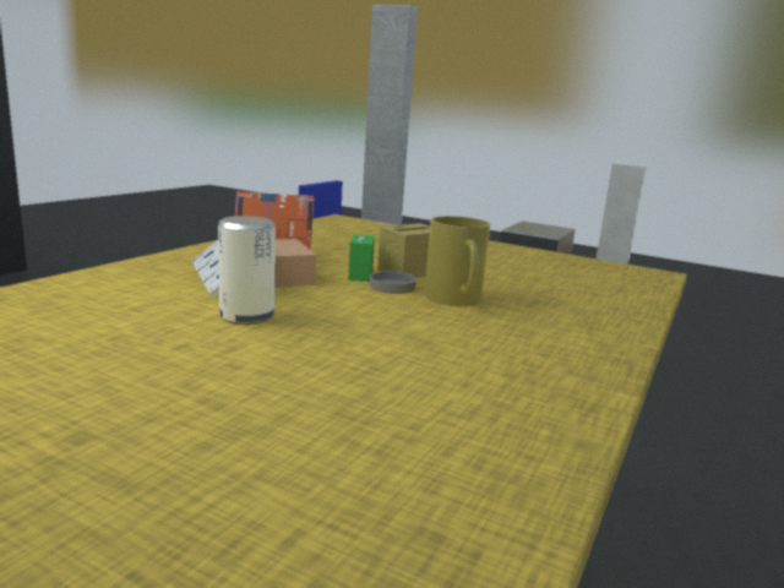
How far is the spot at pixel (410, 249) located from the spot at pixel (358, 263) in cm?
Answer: 8.9
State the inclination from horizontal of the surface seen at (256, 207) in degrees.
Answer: 67
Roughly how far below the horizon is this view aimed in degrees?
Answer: 17
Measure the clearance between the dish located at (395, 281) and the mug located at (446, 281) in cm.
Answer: 1.8
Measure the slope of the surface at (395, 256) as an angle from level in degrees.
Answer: 90
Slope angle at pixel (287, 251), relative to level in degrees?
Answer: 2
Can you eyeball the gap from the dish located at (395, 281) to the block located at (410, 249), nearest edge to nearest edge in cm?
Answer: 1.0
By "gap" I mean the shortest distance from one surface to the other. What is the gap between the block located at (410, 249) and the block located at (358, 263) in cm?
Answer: 1.3
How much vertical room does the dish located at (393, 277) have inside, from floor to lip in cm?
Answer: 1.2
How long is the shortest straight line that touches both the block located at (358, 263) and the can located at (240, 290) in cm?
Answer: 19.1
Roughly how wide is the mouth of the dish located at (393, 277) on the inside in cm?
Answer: 6.5
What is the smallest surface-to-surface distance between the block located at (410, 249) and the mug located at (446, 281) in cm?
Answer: 6.3
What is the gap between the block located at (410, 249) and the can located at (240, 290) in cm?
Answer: 25.9
